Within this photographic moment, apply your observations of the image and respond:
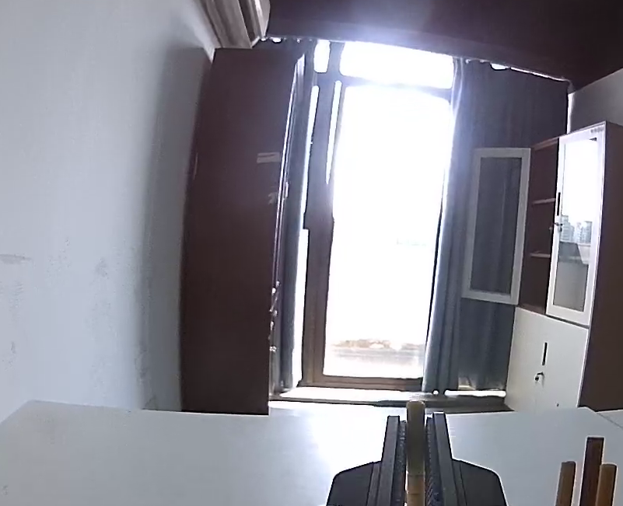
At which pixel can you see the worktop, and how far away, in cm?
(96, 502), 50.1 cm

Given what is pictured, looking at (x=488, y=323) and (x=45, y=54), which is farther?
(x=488, y=323)

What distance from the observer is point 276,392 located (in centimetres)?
299.1

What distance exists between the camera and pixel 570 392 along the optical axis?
2062mm

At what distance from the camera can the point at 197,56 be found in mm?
1993

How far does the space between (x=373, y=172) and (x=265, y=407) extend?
5.719 ft

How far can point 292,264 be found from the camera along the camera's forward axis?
304.3 cm

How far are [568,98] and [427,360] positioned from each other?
214.5 centimetres

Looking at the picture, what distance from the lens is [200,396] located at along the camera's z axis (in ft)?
7.31

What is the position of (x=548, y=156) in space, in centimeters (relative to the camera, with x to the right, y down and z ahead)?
(139.0, -62.0, 258.3)

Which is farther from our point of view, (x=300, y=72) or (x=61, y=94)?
(x=300, y=72)

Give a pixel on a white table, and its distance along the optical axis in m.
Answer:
(57, 502), 0.483 m

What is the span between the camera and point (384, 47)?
2.99 meters

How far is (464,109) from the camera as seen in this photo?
9.884ft

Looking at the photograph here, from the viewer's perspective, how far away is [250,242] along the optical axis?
7.208 feet

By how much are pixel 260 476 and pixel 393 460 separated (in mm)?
587

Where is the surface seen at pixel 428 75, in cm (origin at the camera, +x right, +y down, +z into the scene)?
(77.6, -128.6, 316.7)

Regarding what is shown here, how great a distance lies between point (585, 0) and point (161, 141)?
99.94 inches

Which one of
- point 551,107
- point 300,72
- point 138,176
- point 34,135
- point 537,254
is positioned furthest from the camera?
point 551,107
